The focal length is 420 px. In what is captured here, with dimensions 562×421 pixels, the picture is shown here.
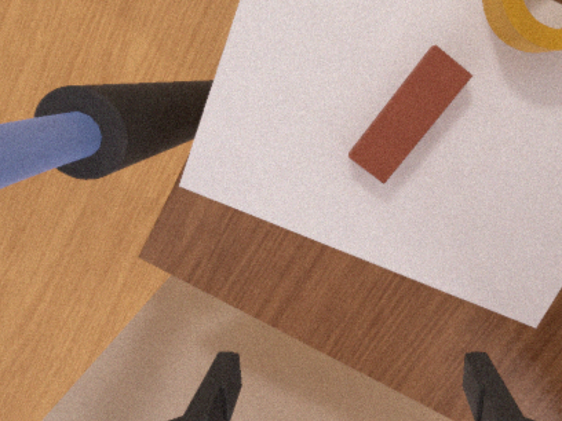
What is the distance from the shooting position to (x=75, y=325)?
133.4 cm

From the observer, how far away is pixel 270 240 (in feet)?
1.491

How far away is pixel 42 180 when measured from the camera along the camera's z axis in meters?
1.205

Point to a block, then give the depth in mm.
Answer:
[409,113], 366 mm

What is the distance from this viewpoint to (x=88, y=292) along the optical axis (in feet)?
4.239

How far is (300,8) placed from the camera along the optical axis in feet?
1.237

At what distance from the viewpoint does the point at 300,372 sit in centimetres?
82.1

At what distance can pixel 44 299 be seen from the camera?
1321 mm
